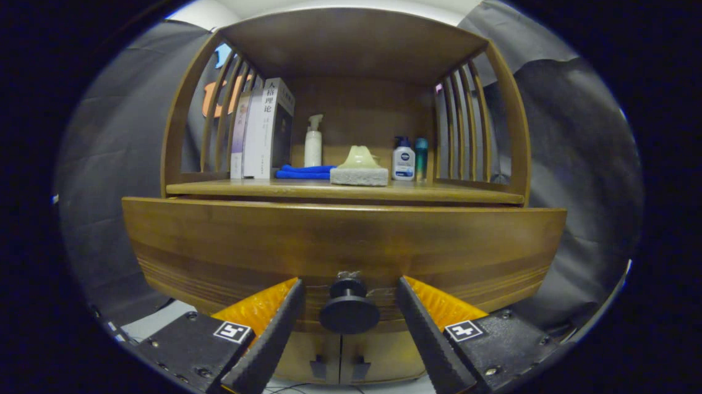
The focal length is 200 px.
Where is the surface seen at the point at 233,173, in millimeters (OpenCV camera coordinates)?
(-251, -59, 370)

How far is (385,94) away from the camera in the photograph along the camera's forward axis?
1.649 ft

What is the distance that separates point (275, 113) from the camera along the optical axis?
357 mm

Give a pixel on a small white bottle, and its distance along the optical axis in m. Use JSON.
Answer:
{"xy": [402, 161], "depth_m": 0.499}

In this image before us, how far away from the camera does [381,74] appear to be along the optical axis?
0.456 m

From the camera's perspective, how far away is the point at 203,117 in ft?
2.504

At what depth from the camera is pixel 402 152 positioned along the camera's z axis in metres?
0.496

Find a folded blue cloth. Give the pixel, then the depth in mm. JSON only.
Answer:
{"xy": [302, 170], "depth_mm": 390}

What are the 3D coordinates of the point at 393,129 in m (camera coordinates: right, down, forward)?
(0.117, -0.216, 0.522)

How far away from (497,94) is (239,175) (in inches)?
41.06

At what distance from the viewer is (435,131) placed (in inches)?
20.08

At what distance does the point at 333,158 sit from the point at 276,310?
1.576 ft

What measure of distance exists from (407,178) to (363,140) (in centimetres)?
16.7

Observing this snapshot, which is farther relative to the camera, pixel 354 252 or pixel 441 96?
pixel 441 96

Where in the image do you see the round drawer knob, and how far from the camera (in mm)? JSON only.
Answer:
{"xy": [349, 312], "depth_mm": 103}

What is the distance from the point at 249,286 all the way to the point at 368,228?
0.393 ft

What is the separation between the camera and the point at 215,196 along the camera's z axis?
19.8cm

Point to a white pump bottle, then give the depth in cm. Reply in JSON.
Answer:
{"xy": [313, 142], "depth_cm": 47.5}

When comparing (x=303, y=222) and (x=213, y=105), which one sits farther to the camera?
(x=213, y=105)

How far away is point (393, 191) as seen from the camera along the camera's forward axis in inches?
7.87

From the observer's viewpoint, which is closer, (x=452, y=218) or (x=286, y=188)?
(x=452, y=218)

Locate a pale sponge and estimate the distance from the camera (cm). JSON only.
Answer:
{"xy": [359, 176], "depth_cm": 22.0}
